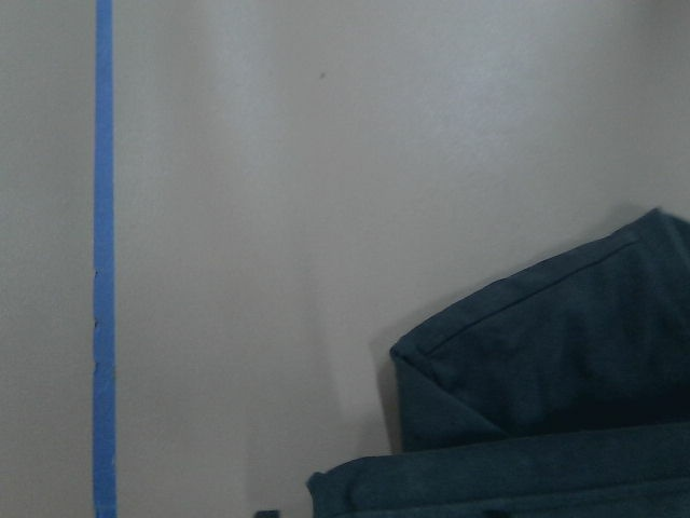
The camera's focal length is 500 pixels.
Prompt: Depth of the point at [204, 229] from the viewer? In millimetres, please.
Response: 255

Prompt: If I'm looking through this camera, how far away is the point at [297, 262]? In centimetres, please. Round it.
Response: 25

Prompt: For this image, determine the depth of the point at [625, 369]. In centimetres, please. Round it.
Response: 22

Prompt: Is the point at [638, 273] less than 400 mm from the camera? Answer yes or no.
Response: yes

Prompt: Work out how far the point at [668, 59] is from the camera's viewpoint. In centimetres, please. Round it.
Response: 29

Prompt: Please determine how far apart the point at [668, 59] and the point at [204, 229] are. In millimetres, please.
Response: 278

